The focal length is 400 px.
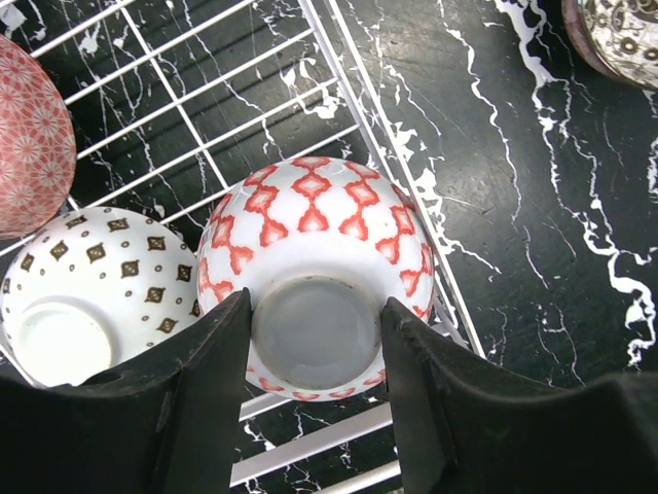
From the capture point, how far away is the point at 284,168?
0.175 metres

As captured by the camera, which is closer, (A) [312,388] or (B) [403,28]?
(A) [312,388]

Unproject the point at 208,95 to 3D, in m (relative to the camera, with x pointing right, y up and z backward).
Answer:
(-0.072, 0.098, -0.256)

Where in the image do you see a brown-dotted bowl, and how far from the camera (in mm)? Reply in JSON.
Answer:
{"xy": [86, 283], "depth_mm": 198}

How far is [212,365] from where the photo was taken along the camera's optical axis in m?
0.090

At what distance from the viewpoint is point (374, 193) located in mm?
163

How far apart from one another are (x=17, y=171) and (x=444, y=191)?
24.6 cm

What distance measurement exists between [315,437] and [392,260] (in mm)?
116

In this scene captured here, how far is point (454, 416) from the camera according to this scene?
61 millimetres

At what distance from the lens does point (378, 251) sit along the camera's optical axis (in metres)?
0.152

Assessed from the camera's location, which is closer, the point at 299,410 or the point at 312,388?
the point at 312,388

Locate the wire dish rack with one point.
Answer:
(340, 72)

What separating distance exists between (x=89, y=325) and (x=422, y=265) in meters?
0.159

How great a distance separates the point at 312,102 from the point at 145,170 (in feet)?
0.394

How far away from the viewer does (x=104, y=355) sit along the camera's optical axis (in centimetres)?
19.8

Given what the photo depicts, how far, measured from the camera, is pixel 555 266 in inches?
11.52

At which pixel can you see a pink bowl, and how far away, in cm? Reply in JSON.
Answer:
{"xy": [26, 145], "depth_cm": 19.3}

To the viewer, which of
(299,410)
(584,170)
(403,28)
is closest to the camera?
(403,28)

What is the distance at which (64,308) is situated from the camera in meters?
0.191

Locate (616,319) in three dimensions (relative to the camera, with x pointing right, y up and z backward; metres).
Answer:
(0.227, -0.054, -0.306)
